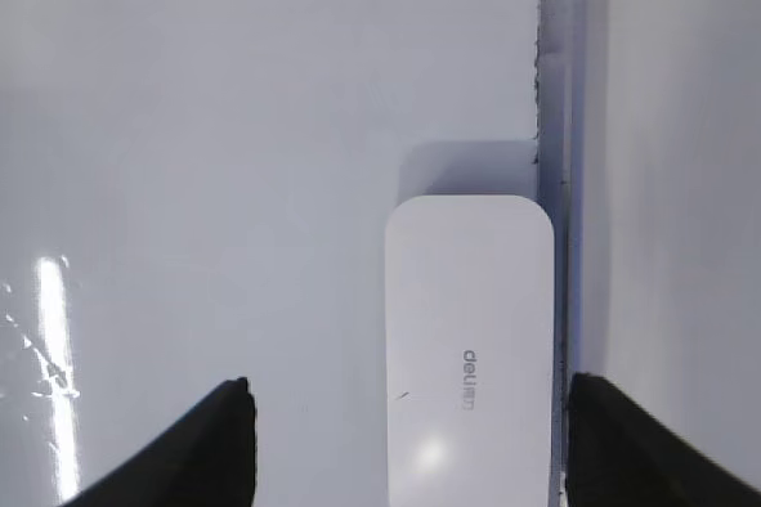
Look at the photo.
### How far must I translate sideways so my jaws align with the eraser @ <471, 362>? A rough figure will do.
Right: 25 mm.

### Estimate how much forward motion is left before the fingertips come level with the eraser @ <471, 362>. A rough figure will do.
Roughly 97 mm.

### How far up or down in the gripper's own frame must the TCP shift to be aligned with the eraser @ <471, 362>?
Down: 47 mm.

